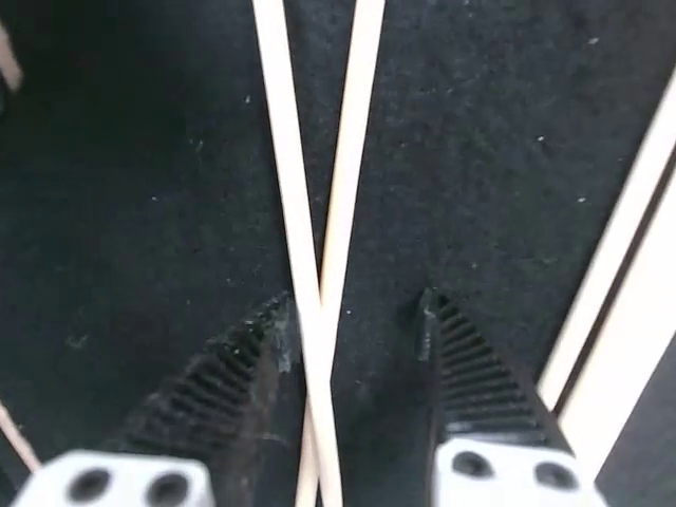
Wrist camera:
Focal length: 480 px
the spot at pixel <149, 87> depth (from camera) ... 108 millimetres
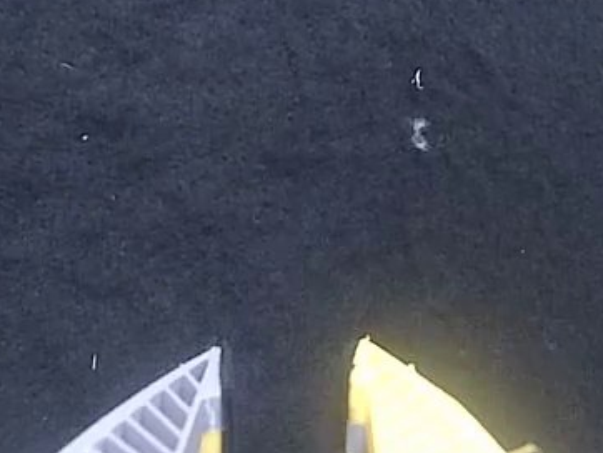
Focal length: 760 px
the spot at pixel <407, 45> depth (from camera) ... 234 millimetres
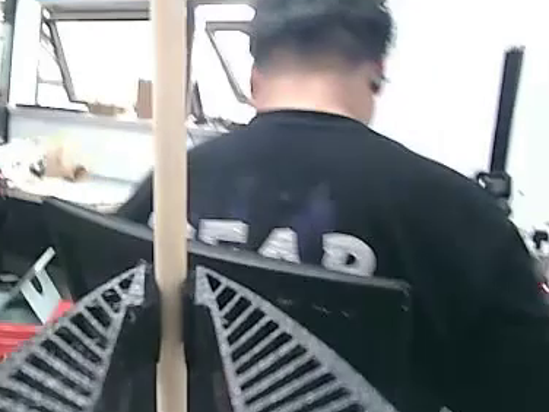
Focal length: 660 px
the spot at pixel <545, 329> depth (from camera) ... 667 millimetres
